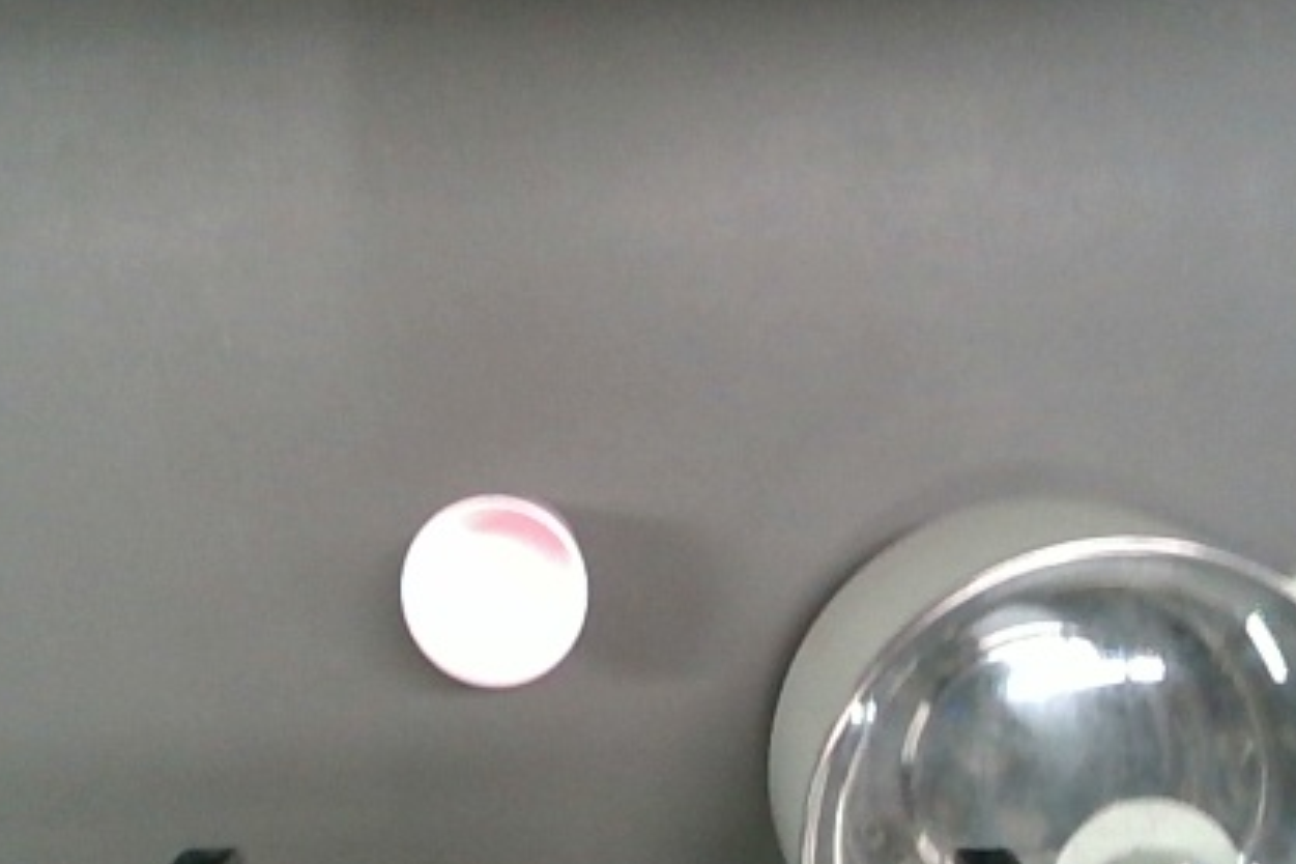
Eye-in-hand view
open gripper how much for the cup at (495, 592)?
8.3 centimeters

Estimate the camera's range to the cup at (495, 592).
52.6 centimeters

